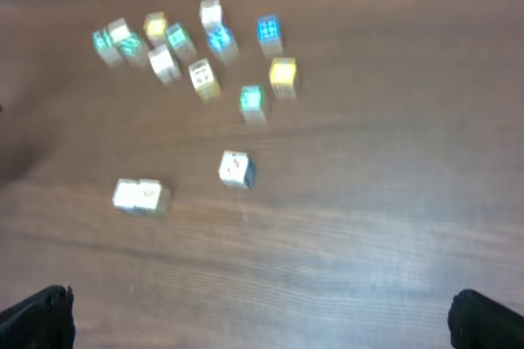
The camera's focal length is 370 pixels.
Sideways adjustment for the cube at <236, 165>? Say it as you would aloud. Answer: Left five centimetres
How far to go forward till I'm level with the cube at <236, 165>? Say it as you would aloud. Answer: Thirty-three centimetres
